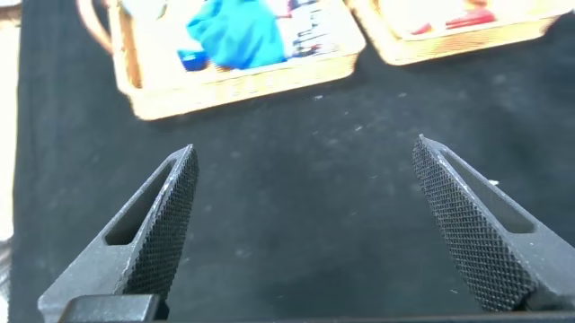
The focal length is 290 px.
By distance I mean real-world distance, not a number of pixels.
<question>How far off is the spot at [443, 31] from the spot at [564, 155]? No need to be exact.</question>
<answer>Approx. 31 cm.</answer>
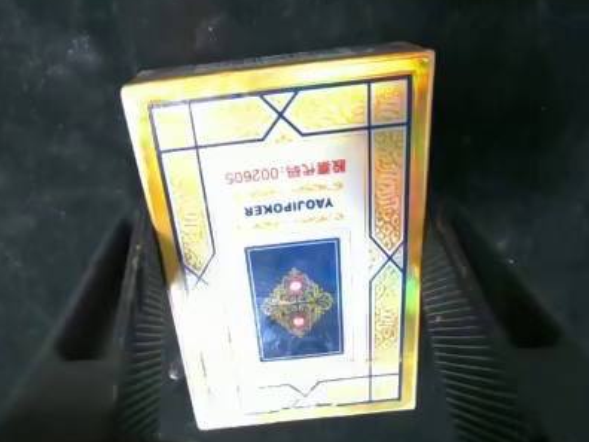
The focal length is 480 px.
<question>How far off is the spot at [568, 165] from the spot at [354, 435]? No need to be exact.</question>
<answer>Approx. 10 cm.</answer>
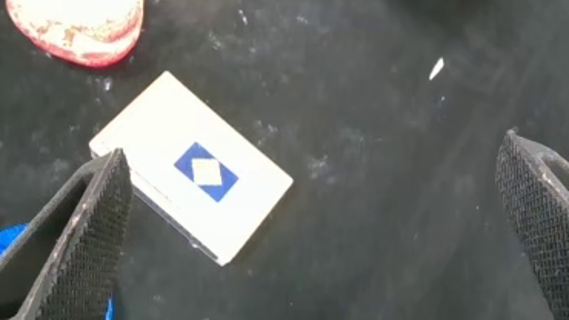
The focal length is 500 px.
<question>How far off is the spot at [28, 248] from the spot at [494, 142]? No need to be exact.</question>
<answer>Approx. 35 cm.</answer>
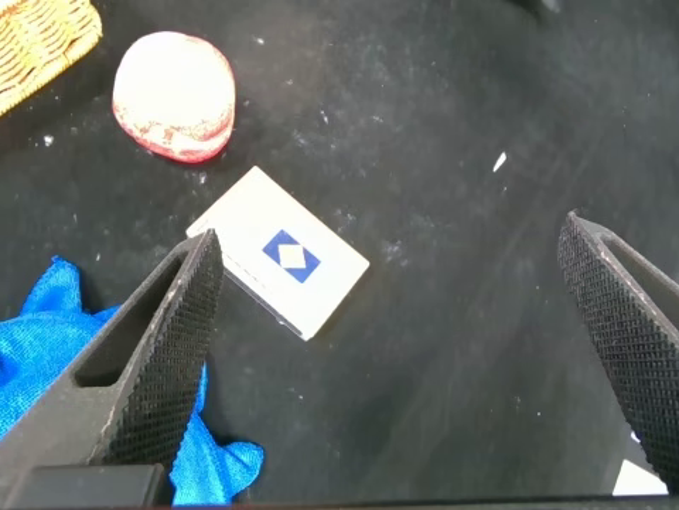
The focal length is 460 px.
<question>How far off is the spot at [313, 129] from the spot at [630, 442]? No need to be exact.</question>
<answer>Approx. 33 cm.</answer>
